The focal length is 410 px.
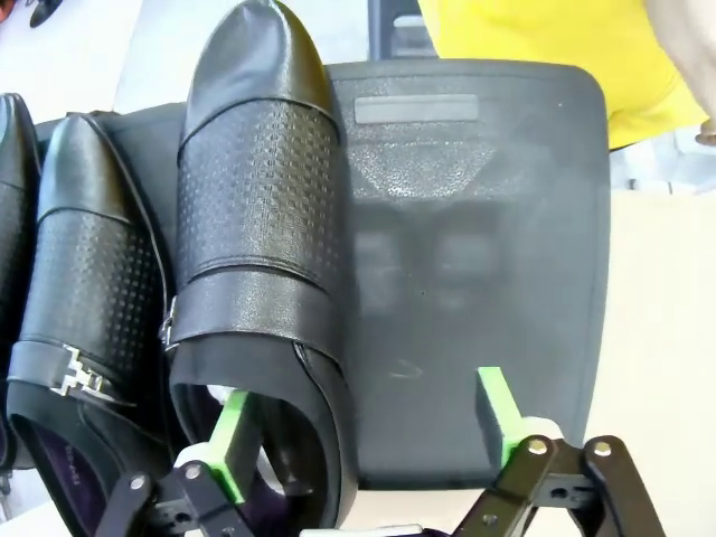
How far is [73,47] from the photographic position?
4.976ft

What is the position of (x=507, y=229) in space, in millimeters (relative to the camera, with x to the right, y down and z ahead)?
(78, -24, 203)

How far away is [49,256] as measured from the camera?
0.586 feet

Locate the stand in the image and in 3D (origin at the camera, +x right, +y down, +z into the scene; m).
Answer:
[482, 224], at (0.065, -0.027, 0.204)

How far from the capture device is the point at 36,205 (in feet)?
0.698

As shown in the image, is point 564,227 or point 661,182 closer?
point 564,227

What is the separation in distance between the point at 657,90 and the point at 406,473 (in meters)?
0.385

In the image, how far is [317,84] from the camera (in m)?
0.177

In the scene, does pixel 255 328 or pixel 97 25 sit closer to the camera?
pixel 255 328

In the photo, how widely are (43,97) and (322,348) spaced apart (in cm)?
235.7

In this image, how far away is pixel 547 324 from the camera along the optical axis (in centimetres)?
21.1

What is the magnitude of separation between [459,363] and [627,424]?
0.197 m

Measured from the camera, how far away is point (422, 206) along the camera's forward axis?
206 millimetres

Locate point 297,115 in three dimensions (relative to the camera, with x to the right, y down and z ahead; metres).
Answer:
(-0.027, -0.070, 0.168)

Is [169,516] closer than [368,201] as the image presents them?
Yes

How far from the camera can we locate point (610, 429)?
0.279 metres

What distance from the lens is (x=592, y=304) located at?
0.673 feet

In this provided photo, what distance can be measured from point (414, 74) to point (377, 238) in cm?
8.9
